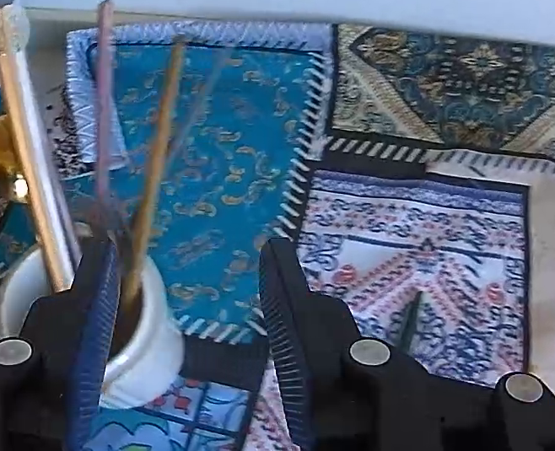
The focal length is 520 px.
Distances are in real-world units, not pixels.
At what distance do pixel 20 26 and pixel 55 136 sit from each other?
0.10m

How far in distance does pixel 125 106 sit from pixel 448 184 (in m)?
0.28

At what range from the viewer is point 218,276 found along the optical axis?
0.36 metres

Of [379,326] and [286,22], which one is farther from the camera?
[286,22]

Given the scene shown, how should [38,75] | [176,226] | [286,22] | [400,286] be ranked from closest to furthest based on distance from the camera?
[400,286] → [176,226] → [286,22] → [38,75]

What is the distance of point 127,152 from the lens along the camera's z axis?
16.11 inches

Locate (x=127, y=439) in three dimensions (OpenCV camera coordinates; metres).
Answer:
(-0.088, 0.140, 0.303)

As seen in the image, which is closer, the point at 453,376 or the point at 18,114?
the point at 18,114

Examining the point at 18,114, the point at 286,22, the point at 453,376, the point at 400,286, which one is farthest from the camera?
the point at 286,22

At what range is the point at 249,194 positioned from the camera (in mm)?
388

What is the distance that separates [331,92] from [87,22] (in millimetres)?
236

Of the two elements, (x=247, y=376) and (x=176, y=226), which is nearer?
(x=247, y=376)

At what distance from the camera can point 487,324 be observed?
0.33m

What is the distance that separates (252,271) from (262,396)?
8.8 cm

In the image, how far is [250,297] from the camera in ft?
1.15

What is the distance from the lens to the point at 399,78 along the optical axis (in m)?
0.41

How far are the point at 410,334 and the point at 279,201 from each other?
0.14 metres

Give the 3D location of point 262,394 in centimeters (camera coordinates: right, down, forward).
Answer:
(-0.6, 10.8, 31.9)

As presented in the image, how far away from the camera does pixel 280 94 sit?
433mm

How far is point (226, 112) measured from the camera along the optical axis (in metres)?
0.43

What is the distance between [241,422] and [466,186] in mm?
232

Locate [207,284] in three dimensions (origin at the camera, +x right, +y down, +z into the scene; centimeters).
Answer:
(-4.7, 4.1, 35.5)

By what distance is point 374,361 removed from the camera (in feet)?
0.27
